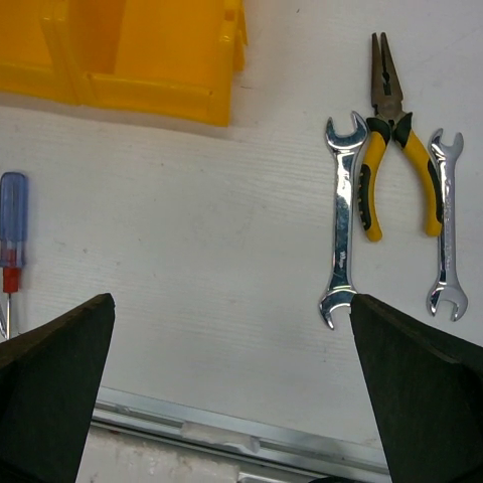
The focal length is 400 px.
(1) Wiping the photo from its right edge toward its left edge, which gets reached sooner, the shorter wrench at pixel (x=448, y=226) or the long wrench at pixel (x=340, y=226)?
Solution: the shorter wrench
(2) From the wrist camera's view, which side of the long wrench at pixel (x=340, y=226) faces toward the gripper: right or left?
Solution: left
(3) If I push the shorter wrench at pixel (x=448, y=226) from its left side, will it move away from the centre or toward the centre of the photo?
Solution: away from the centre
